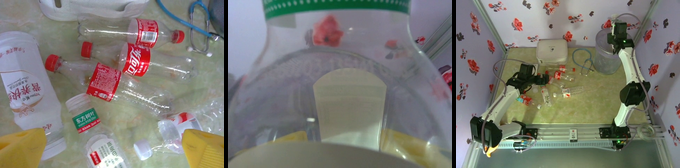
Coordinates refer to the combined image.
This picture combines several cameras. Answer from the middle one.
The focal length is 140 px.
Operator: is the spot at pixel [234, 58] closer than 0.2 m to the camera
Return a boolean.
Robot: False
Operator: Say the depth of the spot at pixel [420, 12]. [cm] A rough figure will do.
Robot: 29 cm.
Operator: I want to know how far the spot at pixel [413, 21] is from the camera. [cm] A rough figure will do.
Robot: 31 cm.
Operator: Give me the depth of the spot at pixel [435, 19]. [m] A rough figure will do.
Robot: 0.31 m.
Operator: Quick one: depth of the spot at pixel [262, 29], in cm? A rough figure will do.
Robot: 28 cm.
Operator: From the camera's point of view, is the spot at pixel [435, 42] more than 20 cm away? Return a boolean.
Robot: True
